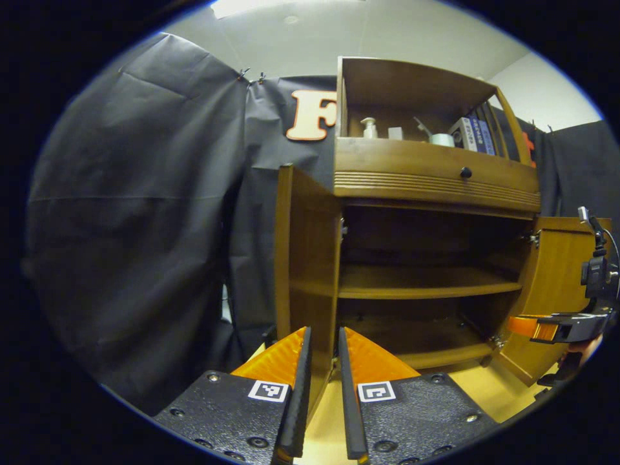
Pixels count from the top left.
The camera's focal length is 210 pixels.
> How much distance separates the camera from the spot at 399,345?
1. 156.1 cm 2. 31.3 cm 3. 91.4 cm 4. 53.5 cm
4
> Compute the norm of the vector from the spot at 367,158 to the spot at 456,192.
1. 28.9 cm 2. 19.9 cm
2
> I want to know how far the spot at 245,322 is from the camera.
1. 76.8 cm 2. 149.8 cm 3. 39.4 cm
1
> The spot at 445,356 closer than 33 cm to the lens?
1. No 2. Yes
1
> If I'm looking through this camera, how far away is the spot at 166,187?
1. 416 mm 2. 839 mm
1
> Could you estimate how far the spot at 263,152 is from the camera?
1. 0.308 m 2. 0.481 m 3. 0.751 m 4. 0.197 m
3
